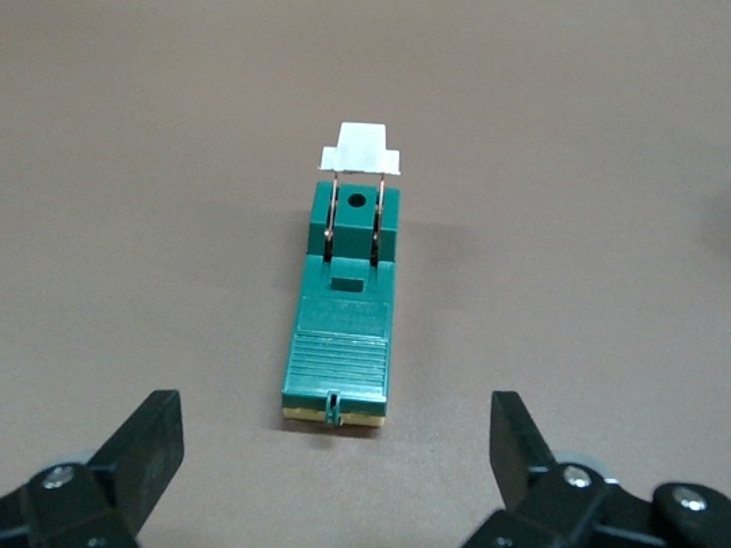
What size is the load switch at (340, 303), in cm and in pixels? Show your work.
Actual size ≈ 14.0 cm
Opposite edges: (332, 425), (352, 123)
Size in the image = √((352 − 332)² + (425 − 123)²) = 303 px
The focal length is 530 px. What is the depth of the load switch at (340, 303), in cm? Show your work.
Depth = focal length × actual size / size in the image = 530 × 14.0 / 303 = 24.5 cm
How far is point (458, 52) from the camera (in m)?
0.418
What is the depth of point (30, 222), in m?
0.284
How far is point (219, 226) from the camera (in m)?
0.292
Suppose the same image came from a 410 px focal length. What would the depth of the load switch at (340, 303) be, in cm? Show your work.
Depth = focal length × actual size / size in the image = 410 × 14.0 / 303 = 18.9 cm
